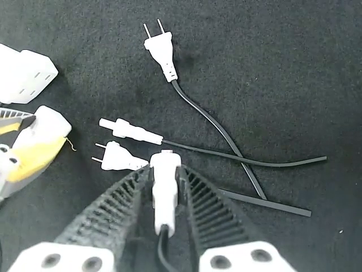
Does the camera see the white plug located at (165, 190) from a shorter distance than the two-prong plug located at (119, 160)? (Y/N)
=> Y
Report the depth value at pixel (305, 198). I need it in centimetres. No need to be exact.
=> Around 19 centimetres.
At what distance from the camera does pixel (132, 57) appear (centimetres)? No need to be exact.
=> Estimated at 23 centimetres.
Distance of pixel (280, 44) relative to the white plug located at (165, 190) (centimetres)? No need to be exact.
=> Best guess: 16 centimetres.
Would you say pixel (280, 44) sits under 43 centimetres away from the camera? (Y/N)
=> Y
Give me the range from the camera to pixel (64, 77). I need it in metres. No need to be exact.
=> Approximately 0.24 metres.
